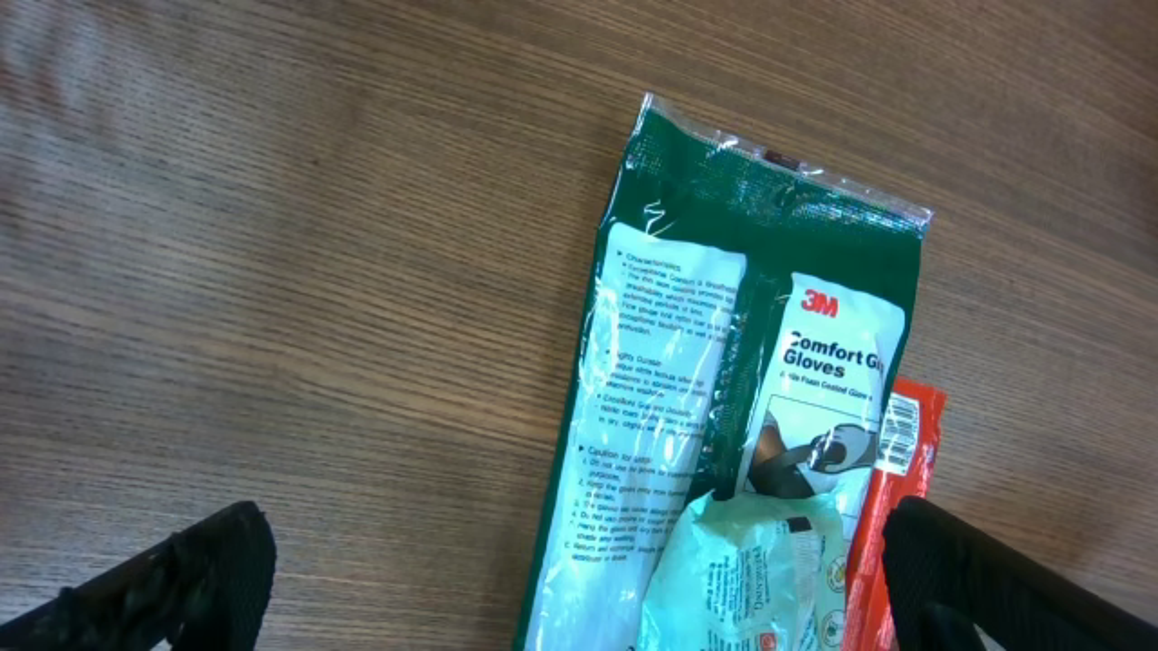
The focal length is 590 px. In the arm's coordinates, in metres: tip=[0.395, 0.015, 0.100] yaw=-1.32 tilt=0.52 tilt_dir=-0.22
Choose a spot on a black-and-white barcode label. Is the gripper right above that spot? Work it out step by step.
Black-and-white barcode label: pixel (901, 413)
Going straight down, the gripper lands at: (493, 424)
Error right in the image ≈ 0.164 m
Error up in the image ≈ 0.001 m
Image right, in the arm's axes = (cos(yaw), sin(yaw)) = (cos(-1.32), sin(-1.32)) = (0.248, -0.969)
Image up, in the arm's axes = (-sin(yaw), cos(yaw)) = (0.969, 0.248)
Move = error right · image right + error up · image up = 0.164 · (0.248, -0.969) + 0.001 · (0.969, 0.248) = (0.042, -0.159) m
Target = tip + move = (0.395, 0.015) + (0.042, -0.159) = (0.437, -0.144) m
Distance to move = √(0.042² + (-0.159)²) = 0.164 m
Lined up (within 0.02 m)? 0.164 ≥ 0.02, so no
